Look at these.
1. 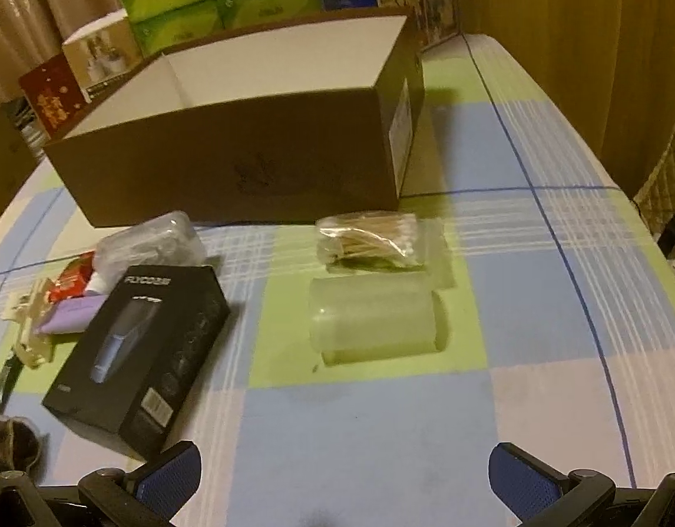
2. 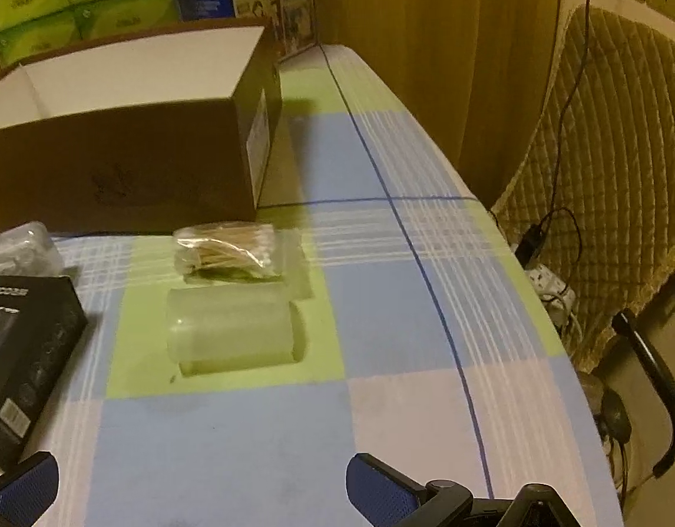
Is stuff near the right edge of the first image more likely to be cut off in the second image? No.
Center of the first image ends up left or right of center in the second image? Left.
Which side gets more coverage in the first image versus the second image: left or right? Left.
